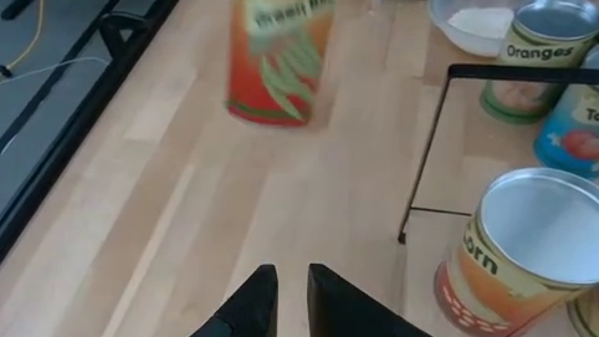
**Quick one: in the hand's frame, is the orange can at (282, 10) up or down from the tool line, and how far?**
8.5 cm up

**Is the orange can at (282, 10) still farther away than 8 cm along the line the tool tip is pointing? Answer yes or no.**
yes

